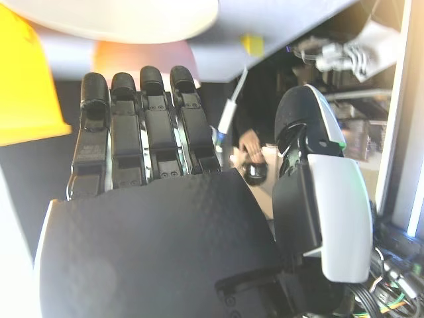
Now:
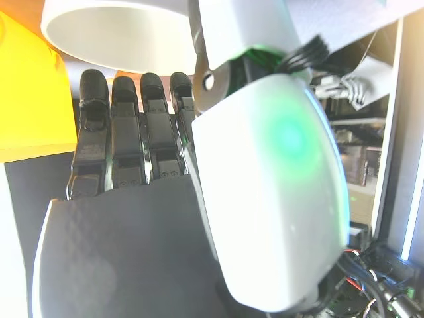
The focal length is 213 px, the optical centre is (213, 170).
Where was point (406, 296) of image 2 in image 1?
[413, 273]
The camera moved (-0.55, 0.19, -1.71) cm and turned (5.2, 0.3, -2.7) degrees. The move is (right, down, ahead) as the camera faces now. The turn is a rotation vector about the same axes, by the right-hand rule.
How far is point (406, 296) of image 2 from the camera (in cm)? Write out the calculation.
In image 1: (413, 273)
Lens distortion: too large to triangulate
Depth ≈ 25.7 cm
